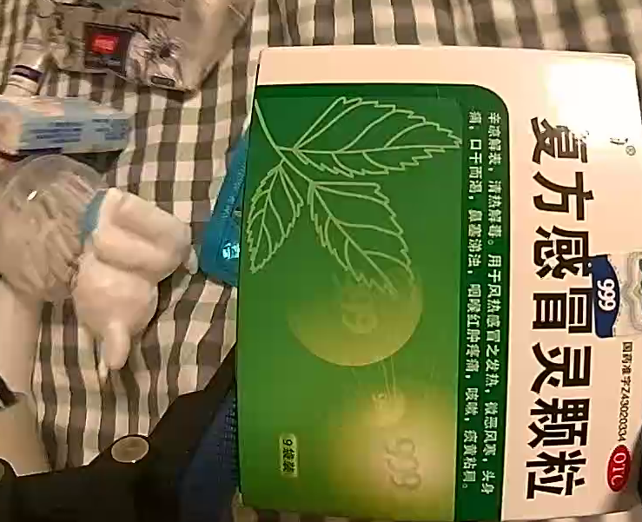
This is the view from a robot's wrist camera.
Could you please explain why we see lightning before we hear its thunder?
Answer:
Light travels through air much faster than sound does.
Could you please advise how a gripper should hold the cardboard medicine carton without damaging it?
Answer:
Grip opposite sides gently
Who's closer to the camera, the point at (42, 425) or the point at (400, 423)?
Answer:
point at (400, 423)
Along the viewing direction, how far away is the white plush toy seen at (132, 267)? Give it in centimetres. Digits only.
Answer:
20.5
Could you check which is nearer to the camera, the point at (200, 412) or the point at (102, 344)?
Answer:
point at (200, 412)
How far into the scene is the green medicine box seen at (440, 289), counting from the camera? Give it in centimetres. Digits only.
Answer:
9.0
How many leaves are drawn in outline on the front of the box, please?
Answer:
Three leaves
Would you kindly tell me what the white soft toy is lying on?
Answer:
The white soft toy is lying on a checked cloth.
